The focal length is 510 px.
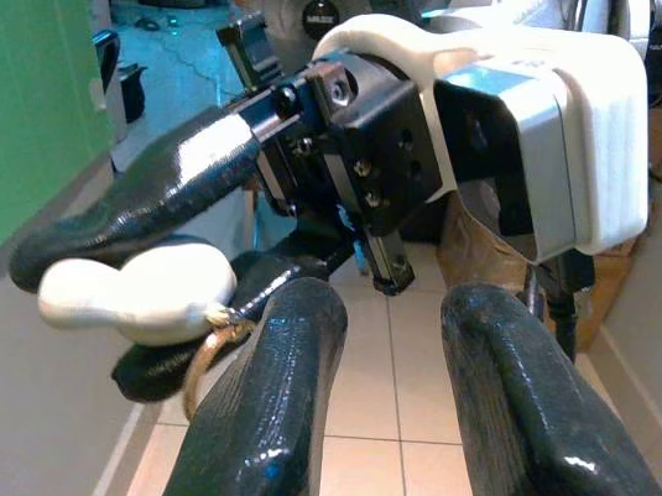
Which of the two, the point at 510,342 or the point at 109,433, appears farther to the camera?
the point at 109,433

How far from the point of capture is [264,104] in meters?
0.13

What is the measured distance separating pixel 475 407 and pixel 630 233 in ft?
0.19

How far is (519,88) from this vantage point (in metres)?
0.10

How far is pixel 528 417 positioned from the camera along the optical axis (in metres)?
0.06

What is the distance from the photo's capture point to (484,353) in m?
0.08

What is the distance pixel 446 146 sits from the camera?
13.4cm

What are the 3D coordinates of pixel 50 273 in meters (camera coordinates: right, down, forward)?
(-0.055, 0.005, 0.099)

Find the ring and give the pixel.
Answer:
[201, 355]

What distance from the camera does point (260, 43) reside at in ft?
0.46

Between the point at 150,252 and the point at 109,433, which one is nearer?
the point at 150,252

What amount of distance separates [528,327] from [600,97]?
0.05 meters

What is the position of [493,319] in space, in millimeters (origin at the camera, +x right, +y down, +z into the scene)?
(26, 11, 79)

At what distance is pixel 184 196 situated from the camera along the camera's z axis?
10.7 cm

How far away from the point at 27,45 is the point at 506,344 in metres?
0.64

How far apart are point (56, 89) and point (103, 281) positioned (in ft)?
2.04

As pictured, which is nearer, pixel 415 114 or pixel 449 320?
pixel 449 320

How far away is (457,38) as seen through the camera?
12.4 cm
